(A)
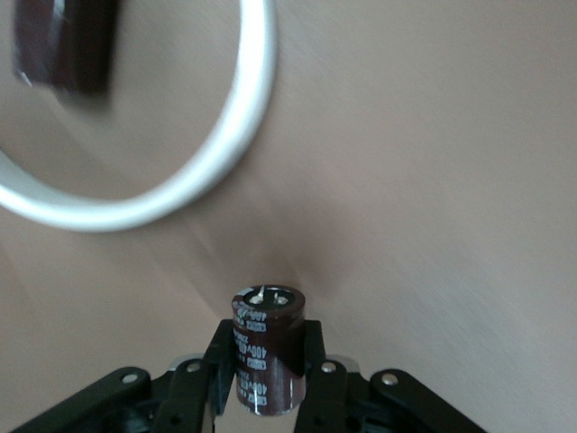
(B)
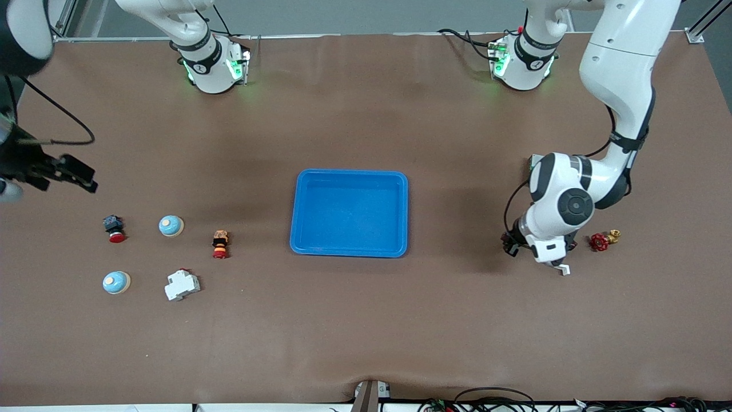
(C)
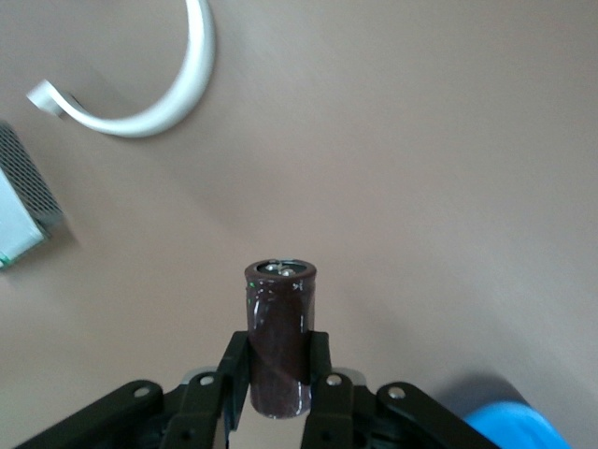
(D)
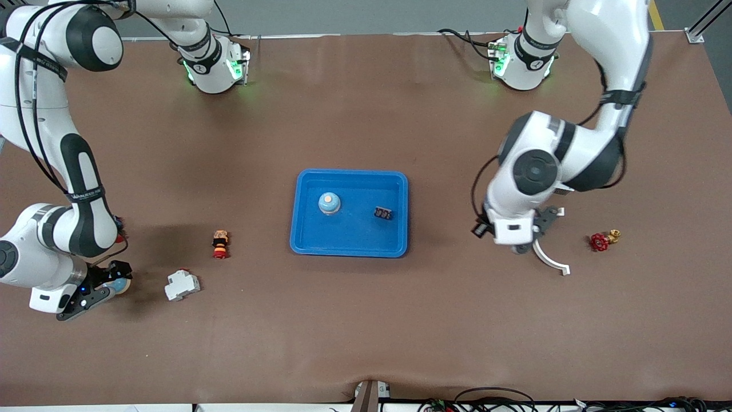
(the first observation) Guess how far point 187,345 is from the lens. 187 mm.
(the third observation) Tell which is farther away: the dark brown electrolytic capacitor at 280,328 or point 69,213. Point 69,213.
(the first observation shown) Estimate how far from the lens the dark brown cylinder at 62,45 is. 143 mm.
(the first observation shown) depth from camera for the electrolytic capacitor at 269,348 131 mm.
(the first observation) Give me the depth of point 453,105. 153 mm.
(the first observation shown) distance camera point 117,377 109 mm.
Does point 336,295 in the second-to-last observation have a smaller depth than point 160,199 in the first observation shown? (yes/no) No.
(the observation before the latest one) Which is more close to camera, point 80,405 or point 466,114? Point 466,114.
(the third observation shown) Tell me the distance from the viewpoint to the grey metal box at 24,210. 323 mm.
